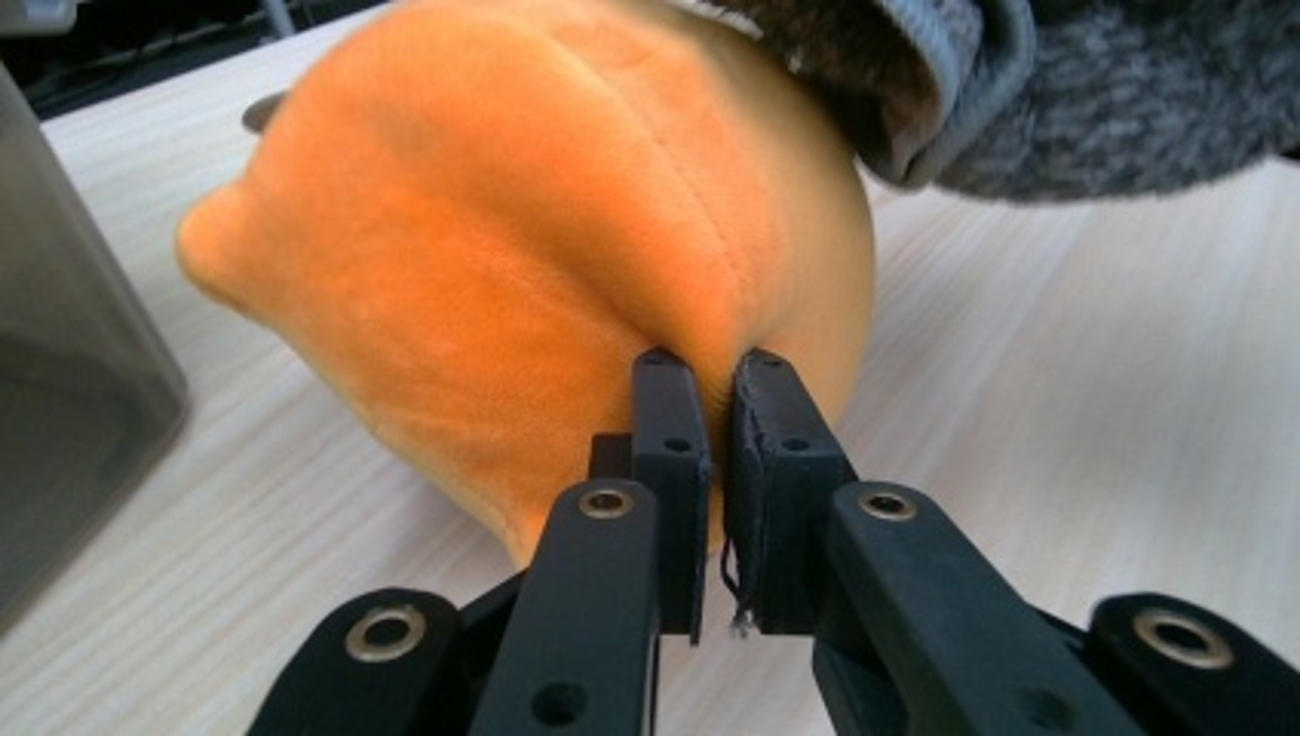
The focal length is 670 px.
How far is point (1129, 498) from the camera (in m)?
0.18
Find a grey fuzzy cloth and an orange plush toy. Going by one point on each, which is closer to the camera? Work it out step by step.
Grey fuzzy cloth: pixel (1022, 99), depth: about 12.1 cm
Orange plush toy: pixel (547, 188), depth: about 8.9 cm
Depths: 8.9 < 12.1
Answer: orange plush toy
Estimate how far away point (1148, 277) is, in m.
0.24
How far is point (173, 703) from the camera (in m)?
0.14
